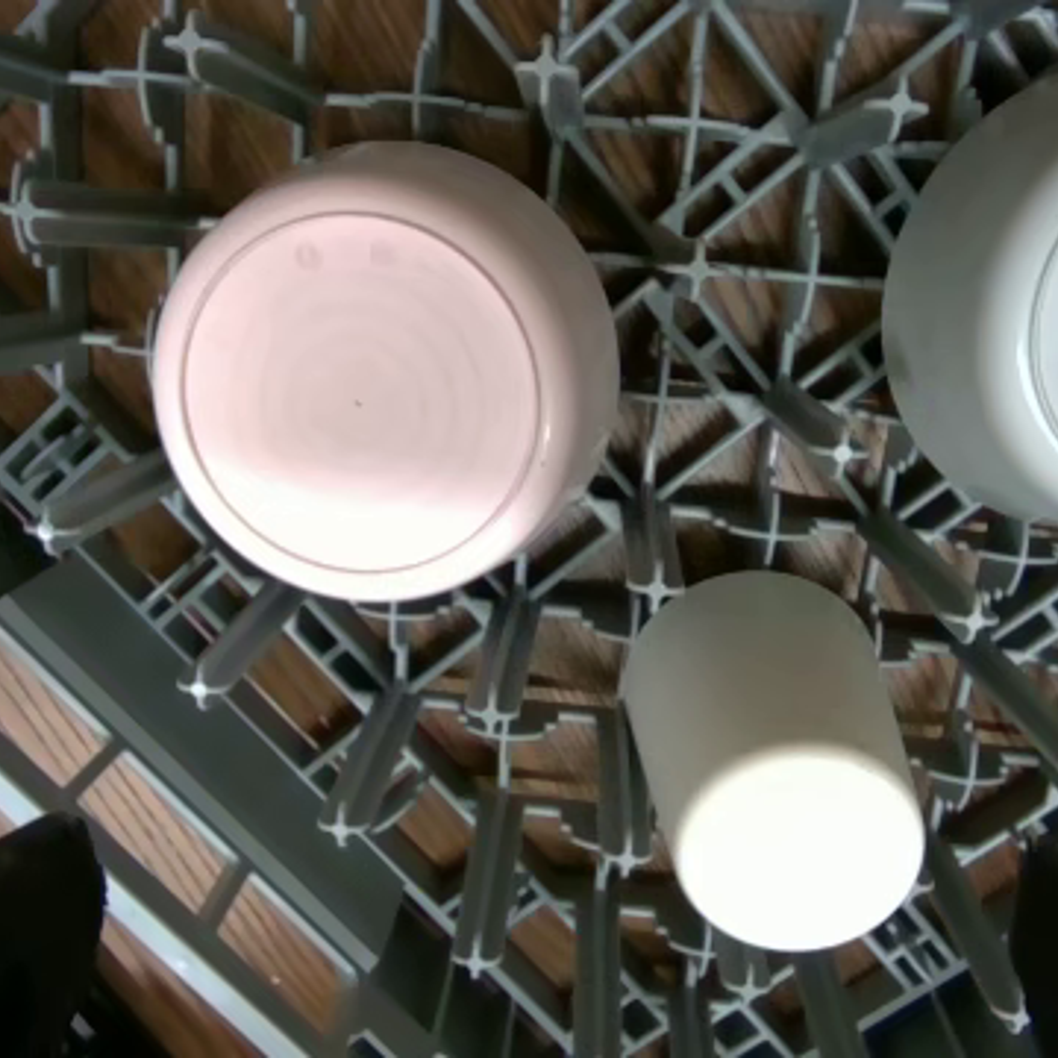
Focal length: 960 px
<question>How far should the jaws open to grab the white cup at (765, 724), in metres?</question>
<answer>0.061 m</answer>
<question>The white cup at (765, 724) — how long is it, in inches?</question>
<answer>4.0 in</answer>
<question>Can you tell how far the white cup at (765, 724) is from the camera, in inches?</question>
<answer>8.5 in</answer>
